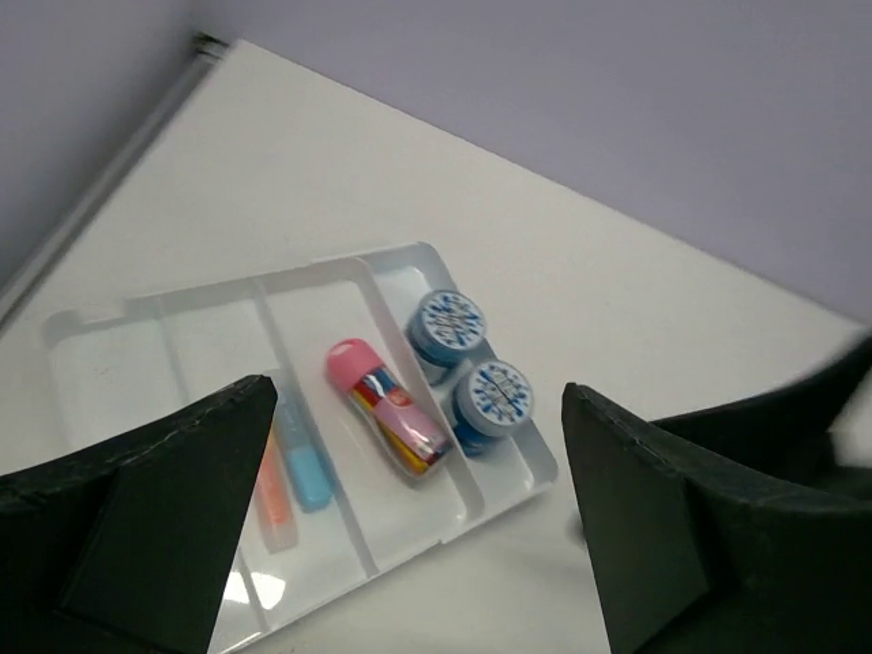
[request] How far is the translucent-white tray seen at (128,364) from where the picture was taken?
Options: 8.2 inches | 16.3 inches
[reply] 16.3 inches
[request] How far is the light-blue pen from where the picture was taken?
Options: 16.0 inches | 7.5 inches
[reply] 16.0 inches
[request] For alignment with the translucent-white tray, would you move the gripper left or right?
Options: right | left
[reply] left
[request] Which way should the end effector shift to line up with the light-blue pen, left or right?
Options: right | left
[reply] left
